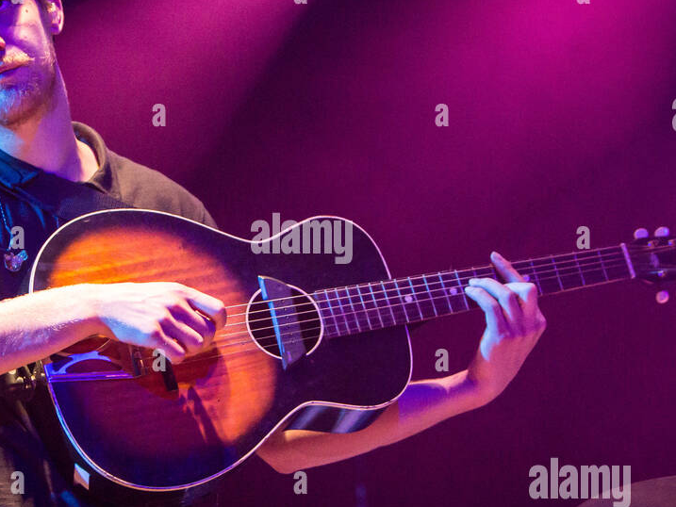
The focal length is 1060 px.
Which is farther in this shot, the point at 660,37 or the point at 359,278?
the point at 660,37

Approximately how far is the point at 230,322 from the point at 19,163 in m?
0.62

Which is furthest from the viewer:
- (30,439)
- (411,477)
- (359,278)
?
(411,477)

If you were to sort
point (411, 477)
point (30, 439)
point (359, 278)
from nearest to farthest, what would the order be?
point (30, 439)
point (359, 278)
point (411, 477)

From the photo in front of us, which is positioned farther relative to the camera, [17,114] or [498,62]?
[498,62]

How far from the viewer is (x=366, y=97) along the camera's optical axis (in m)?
3.74

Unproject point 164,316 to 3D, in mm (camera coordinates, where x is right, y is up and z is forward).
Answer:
(-357, -129, 2174)

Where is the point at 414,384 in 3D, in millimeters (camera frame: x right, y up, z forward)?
(201, -348, 2809)

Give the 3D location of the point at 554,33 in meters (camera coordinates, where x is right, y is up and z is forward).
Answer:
(0.78, 0.79, 3.88)

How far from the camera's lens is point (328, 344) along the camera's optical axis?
2.61 metres

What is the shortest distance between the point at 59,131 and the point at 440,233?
5.19 feet

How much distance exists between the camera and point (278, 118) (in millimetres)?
3677

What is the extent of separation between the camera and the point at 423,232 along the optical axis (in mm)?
3776

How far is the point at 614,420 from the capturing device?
3.82 meters

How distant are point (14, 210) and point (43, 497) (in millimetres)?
662

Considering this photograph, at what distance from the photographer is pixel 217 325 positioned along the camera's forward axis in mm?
2315

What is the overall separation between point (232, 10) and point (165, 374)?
173 centimetres

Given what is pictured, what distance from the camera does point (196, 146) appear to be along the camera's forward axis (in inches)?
143

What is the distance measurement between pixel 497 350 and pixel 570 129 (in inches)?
53.6

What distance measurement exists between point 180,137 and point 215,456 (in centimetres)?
153

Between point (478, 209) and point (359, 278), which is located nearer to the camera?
point (359, 278)

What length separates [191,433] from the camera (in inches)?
93.0

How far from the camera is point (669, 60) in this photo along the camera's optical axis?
3884 mm
